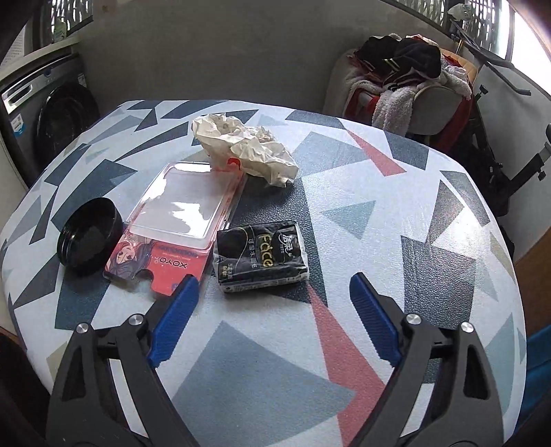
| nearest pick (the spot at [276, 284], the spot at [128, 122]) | The spot at [276, 284] |
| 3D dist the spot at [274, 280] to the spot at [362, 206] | 12.8 cm |
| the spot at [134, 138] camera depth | 31.0 cm |
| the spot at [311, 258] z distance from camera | 17.0 cm |
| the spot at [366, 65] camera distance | 68.6 cm |
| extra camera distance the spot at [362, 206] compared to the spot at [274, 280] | 6.9 cm |
